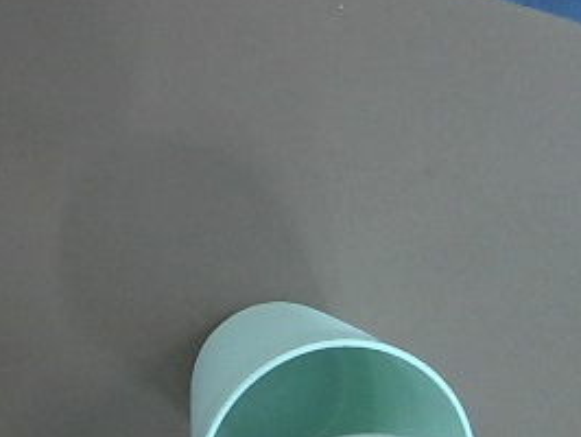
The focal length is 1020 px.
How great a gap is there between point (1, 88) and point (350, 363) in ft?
0.47

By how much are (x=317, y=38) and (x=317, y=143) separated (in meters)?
0.04

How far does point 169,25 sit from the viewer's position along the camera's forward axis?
0.32 metres

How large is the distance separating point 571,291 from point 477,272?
3.5 centimetres

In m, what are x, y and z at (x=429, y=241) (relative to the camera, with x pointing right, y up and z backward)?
(0.046, -0.008, -0.354)

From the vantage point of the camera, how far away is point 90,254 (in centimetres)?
33.0

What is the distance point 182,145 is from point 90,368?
8.0cm

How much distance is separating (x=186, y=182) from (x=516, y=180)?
113 mm

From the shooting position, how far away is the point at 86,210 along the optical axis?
0.33 meters

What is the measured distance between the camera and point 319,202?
0.34m

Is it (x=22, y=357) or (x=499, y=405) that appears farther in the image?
(x=499, y=405)

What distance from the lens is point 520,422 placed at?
372 mm

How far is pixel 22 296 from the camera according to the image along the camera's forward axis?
327mm

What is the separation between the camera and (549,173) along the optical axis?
1.178ft

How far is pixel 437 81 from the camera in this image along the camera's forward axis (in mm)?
345

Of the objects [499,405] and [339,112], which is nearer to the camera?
[339,112]

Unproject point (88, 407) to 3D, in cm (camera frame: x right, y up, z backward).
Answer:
(-6.7, -6.3, -33.7)

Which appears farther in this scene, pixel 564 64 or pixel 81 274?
pixel 564 64

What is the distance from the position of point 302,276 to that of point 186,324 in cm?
4.2

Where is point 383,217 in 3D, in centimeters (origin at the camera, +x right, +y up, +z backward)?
(3.1, 0.1, -34.9)

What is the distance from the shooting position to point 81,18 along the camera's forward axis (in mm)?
317
